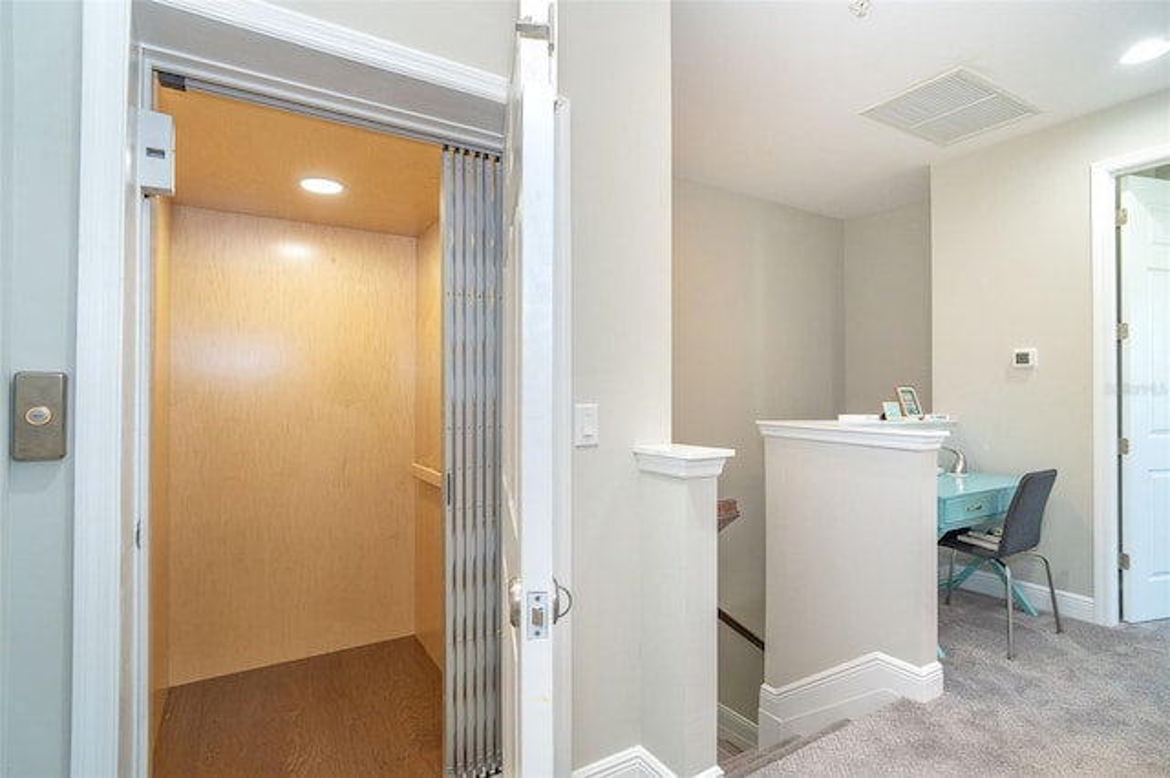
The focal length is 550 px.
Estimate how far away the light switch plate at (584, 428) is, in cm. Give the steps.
Edges: (586, 403), (586, 447)
Real size ≈ 12.8 cm
Size in the image = 447 - 403 = 44 px
Distance = focal length · real size / size in the image = 550 · 12.8 / 44 = 160.0 cm
